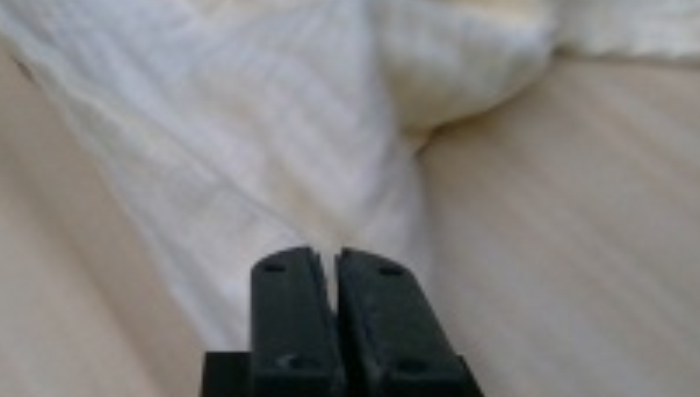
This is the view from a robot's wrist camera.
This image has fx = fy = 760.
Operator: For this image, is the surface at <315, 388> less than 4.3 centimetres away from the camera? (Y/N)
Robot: N
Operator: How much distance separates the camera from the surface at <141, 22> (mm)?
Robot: 193 millimetres
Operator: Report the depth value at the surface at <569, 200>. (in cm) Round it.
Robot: 18 centimetres
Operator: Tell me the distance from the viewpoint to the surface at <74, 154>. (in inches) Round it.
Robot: 7 inches
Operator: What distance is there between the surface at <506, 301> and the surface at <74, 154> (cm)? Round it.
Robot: 11 centimetres
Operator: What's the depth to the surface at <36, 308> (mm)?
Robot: 163 millimetres
